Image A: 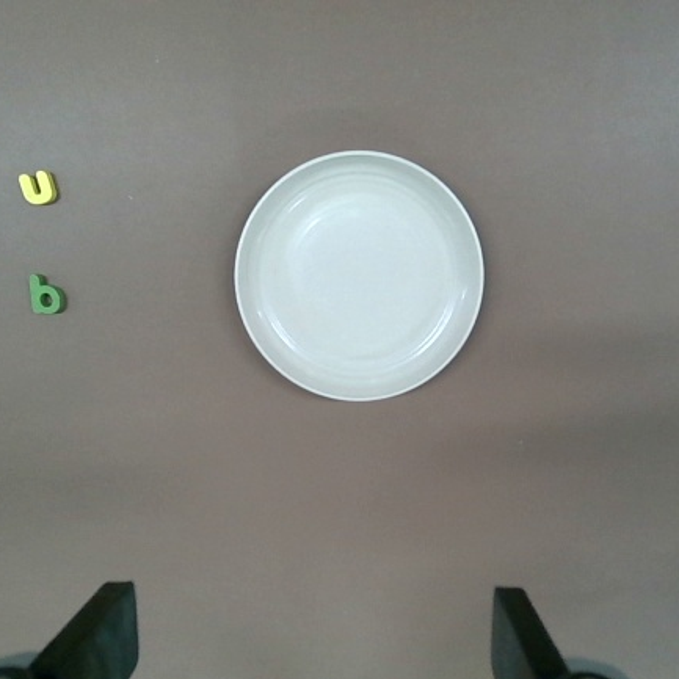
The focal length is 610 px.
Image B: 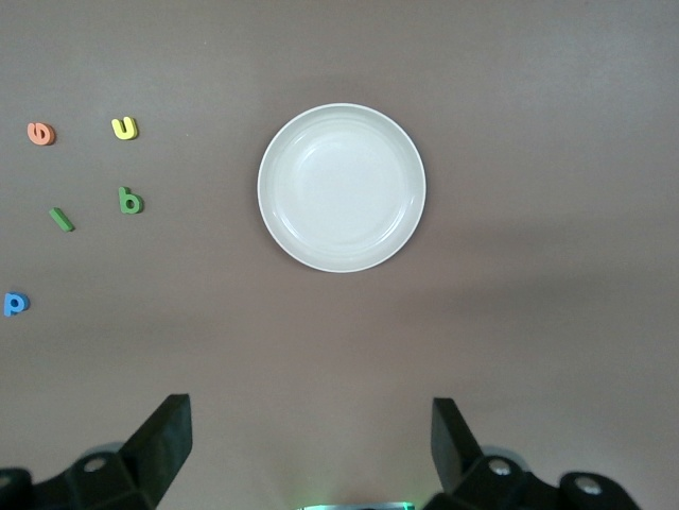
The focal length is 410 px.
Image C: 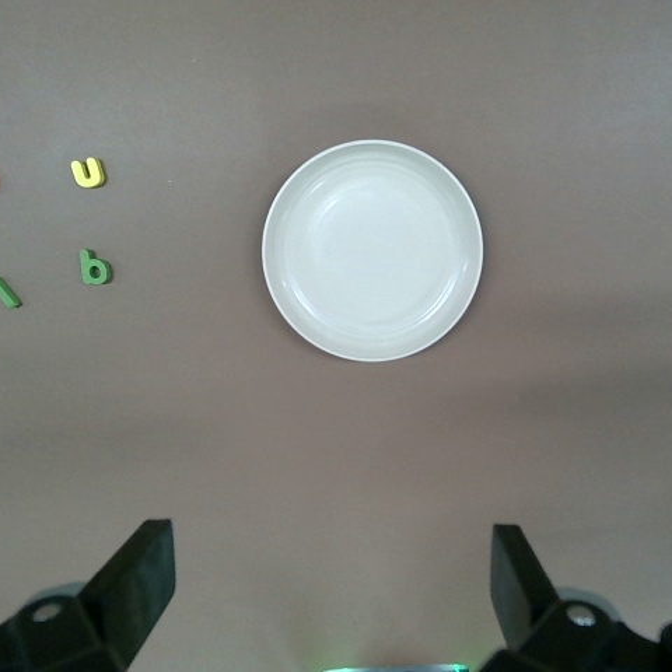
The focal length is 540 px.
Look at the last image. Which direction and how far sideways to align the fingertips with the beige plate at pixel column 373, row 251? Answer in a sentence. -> The lateral shift required before the jaws line up with the beige plate at pixel column 373, row 251 is 14 mm right.
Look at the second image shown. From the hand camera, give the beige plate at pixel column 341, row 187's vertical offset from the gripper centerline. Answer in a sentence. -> Viewed through the wrist-mounted camera, the beige plate at pixel column 341, row 187 is displaced vertically from the gripper's boresight by 104 mm up.
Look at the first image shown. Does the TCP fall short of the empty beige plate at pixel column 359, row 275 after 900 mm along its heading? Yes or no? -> no
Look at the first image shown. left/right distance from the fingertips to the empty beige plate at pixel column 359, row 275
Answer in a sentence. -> In the left-right direction, the empty beige plate at pixel column 359, row 275 is displaced from the claw by 14 mm right.
